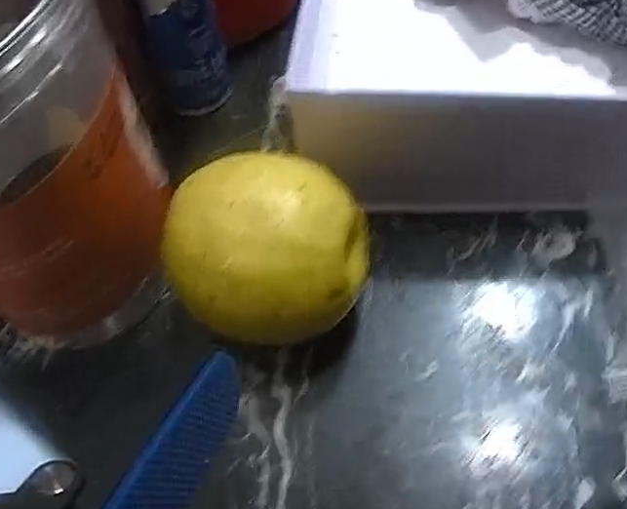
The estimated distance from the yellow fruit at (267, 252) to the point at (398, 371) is 2.3 inches.
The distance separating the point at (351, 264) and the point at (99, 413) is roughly 3.9 inches.
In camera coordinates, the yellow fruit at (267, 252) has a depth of 6.0 inches.
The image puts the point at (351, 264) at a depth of 6.4 inches.
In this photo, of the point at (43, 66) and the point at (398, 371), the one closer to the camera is the point at (43, 66).
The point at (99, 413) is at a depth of 7.3 inches.
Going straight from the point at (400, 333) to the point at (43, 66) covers 5.0 inches.
